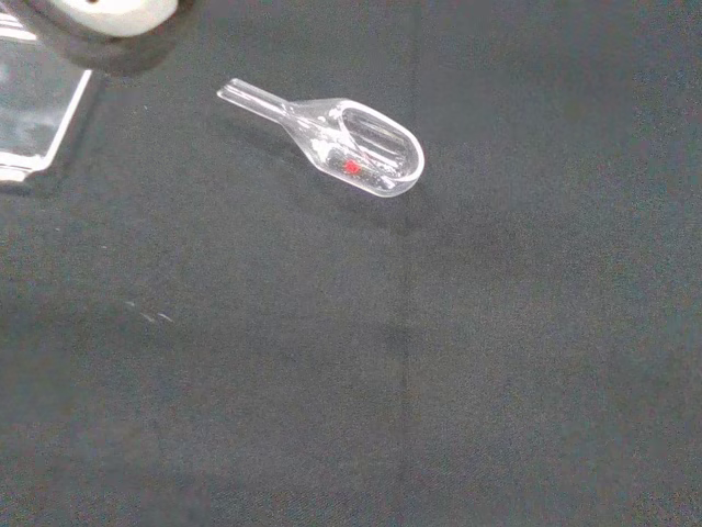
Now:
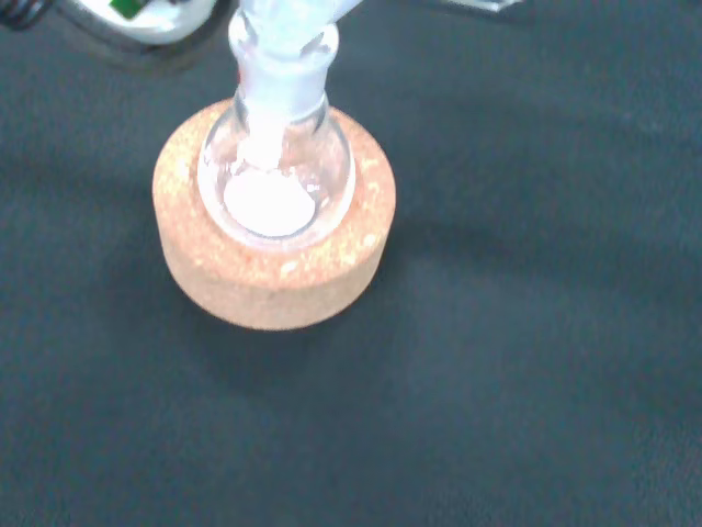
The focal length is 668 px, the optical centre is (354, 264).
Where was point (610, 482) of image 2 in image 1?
out of view
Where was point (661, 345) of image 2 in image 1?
out of view
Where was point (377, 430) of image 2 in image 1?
out of view
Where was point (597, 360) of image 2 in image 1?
out of view
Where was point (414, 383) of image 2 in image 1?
out of view
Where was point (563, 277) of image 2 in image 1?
out of view
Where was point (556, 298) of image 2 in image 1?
out of view
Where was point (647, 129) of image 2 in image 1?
[150, 313]
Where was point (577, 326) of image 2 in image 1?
out of view
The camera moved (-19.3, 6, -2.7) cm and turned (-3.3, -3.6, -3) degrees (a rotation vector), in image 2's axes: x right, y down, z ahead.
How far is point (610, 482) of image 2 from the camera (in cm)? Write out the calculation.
Same point in image 1: out of view, so can't triangulate
Depth by eye ≈ 21.3 cm
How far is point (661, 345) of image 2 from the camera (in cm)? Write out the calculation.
Same point in image 1: out of view, so can't triangulate
Depth by eye ≈ 24.2 cm
